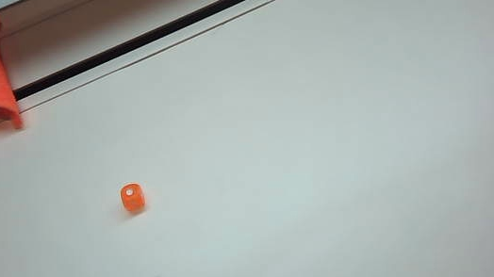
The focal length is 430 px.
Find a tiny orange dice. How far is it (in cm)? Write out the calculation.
Location: (132, 196)
Opposite edges: (129, 183), (136, 212)
Size in pixels = √((136 − 129)² + (212 − 183)²) = 30 px
Physical size ≈ 1.8 cm
Distance = focal length × physical size ÷ size in pixels = 430 × 1.8 ÷ 30 = 25.8 cm
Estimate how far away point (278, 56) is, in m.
0.315
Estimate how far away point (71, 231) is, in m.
0.259
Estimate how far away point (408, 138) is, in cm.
25.4
